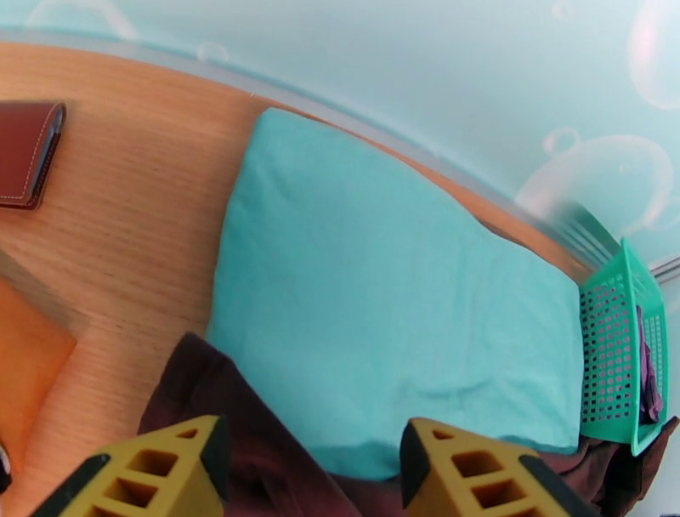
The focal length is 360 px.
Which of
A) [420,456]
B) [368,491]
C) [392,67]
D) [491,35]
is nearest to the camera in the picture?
[420,456]

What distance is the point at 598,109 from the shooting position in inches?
9.53

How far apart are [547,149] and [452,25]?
187mm

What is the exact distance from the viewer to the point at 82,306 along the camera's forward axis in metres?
0.16

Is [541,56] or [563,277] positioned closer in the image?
[541,56]

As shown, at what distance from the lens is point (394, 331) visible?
0.680ft

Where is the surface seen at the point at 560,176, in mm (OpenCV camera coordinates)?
(294, -104, 347)

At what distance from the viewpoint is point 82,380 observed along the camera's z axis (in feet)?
0.48

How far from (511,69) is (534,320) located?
0.727ft

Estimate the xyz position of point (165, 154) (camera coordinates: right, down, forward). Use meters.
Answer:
(-0.100, -0.070, 0.208)

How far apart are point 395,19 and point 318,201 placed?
166mm

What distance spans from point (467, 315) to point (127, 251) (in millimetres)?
225

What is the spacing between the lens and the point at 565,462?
22.7 centimetres

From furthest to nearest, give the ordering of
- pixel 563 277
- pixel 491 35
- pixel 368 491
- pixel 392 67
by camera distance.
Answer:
1. pixel 563 277
2. pixel 392 67
3. pixel 491 35
4. pixel 368 491

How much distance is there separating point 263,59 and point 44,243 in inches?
9.06

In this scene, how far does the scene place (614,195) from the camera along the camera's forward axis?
1.135 feet

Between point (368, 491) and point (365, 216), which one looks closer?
point (368, 491)

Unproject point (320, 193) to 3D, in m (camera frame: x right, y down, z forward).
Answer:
(0.001, -0.040, 0.206)

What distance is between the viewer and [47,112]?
154mm

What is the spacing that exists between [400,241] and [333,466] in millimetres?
141

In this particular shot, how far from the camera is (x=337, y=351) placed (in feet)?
0.61

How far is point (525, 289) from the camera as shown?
266 millimetres
